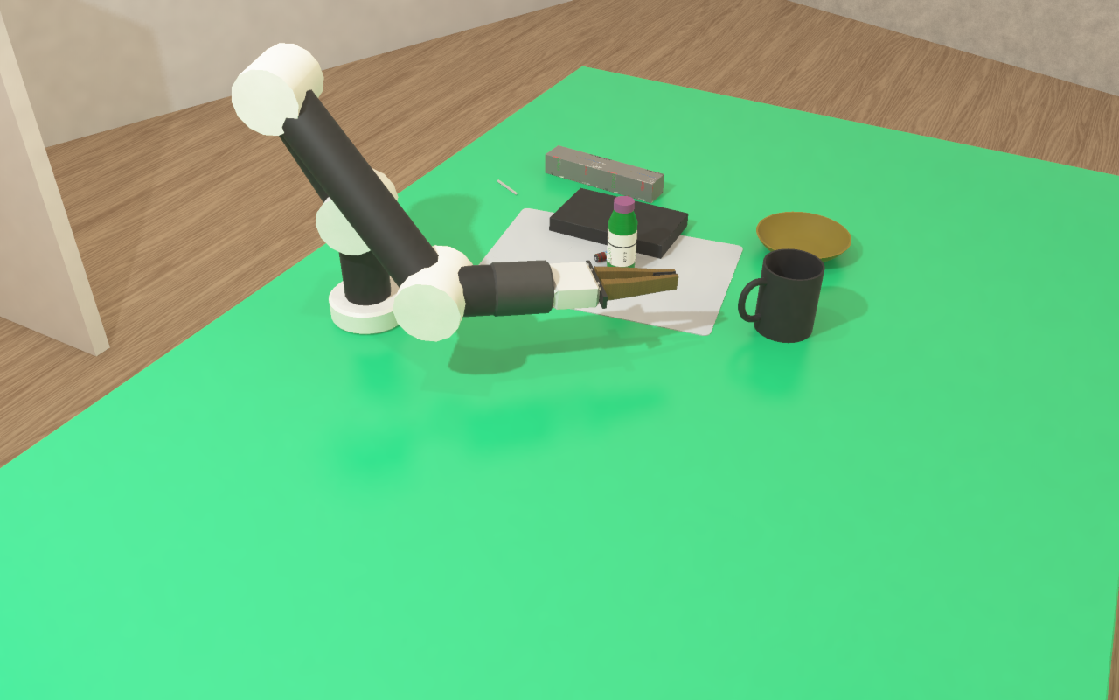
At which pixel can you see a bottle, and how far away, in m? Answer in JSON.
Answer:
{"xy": [622, 234], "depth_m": 1.446}

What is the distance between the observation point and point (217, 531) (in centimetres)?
106.6

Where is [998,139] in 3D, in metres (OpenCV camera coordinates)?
(1.675, -0.802, 3.748)

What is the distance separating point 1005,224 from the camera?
5.349ft

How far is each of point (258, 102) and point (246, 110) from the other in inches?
0.82

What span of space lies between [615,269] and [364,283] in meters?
0.342

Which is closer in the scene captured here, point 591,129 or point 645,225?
point 645,225

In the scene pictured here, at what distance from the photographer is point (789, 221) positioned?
5.220 feet

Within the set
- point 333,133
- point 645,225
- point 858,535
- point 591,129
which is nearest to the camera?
point 858,535

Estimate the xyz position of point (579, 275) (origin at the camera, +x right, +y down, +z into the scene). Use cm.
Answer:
(2.5, -9.6, 125.9)

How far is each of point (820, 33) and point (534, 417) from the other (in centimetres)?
402.6

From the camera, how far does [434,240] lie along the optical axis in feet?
5.151

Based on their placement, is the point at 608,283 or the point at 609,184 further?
the point at 609,184

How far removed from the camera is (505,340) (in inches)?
53.28

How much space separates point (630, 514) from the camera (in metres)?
1.093

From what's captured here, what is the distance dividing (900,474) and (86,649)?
0.888 metres

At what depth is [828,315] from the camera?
1.411m

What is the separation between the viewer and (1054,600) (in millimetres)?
1002
